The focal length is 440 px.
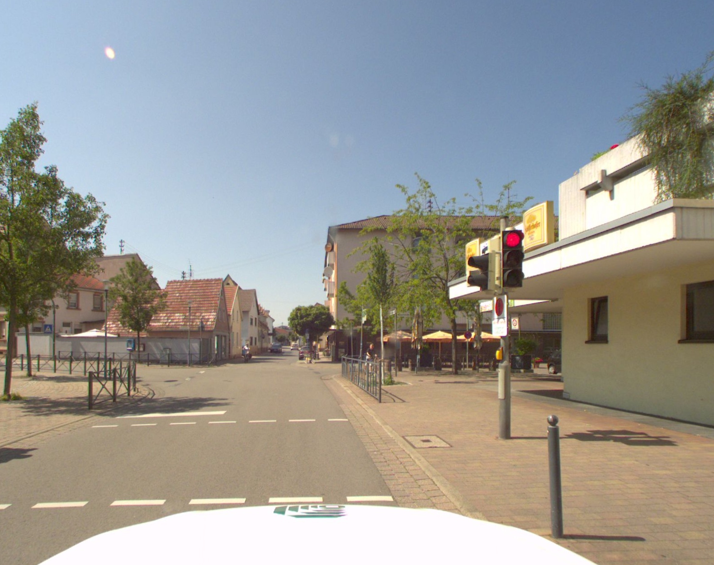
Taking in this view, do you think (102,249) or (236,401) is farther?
(102,249)

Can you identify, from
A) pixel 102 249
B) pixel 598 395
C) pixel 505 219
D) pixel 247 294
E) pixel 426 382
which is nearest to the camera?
pixel 505 219

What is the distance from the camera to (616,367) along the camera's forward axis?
32.0 ft

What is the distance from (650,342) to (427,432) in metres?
4.99

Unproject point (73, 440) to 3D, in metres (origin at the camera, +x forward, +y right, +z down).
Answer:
(6.32, -4.61, 2.50)

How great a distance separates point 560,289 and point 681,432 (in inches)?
216

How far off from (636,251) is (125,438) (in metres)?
8.34

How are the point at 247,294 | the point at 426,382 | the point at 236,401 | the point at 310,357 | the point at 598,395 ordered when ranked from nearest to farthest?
the point at 598,395 → the point at 236,401 → the point at 426,382 → the point at 310,357 → the point at 247,294

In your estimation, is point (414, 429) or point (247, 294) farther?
point (247, 294)

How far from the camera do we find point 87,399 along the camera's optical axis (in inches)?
445

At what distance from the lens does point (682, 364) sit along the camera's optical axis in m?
8.32

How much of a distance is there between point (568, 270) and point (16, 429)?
10.6 metres

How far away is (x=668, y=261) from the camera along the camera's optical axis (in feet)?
26.9

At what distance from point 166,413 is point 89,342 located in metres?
30.2

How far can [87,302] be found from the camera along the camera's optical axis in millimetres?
43131

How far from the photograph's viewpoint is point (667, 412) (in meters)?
8.48

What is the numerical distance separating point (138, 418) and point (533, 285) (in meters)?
9.49

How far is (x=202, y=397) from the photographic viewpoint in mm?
12309

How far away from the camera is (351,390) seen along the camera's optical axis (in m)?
13.5

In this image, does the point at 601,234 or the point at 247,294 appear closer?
the point at 601,234

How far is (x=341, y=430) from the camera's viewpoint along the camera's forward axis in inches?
278

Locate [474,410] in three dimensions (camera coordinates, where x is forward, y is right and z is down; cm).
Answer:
(908, 231, 260)

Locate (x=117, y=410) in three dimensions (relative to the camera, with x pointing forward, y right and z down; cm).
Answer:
(977, -591, 306)
